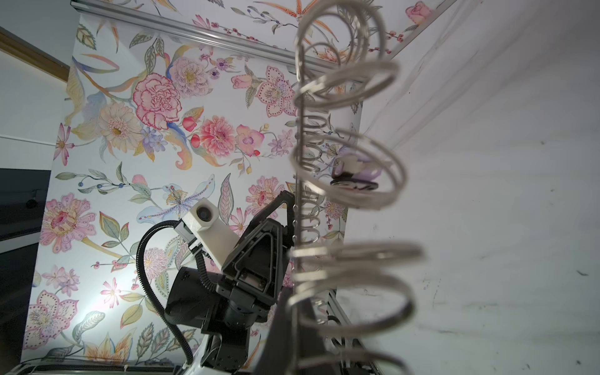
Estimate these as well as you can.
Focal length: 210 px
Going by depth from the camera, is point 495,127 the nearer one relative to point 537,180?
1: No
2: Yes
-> 1
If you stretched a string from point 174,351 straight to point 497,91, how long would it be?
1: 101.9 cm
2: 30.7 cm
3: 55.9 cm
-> 1
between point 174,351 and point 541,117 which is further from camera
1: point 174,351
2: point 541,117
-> 1
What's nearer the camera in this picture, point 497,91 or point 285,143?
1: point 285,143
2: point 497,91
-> 2
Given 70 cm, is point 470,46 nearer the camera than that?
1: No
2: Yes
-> 2
